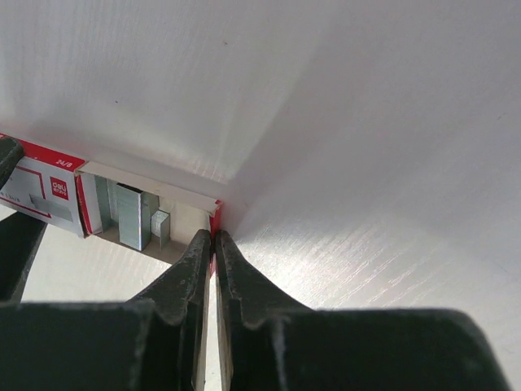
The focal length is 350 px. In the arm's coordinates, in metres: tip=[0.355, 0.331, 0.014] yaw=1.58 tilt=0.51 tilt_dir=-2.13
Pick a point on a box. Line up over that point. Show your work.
Box: pixel (41, 191)
Where the gripper would land: (214, 233)
Error right in the image ≈ -0.084 m
Error up in the image ≈ 0.006 m
Image right, in the arm's axes = (cos(yaw), sin(yaw)) = (cos(1.58), sin(1.58)) = (-0.009, 1.000)
Image up, in the arm's axes = (-sin(yaw), cos(yaw)) = (-1.000, -0.009)
Move = error right * image right + error up * image up = -0.084 * (-0.009, 1.000) + 0.006 * (-1.000, -0.009) = (-0.005, -0.084) m
New position = tip + move = (0.355, 0.331) + (-0.005, -0.084) = (0.350, 0.247) m
Distance to move = sqrt((-0.005)^2 + (-0.084)^2) = 0.084 m
Lined up before moving (within 0.02 m)? 0.084 >= 0.02, so no
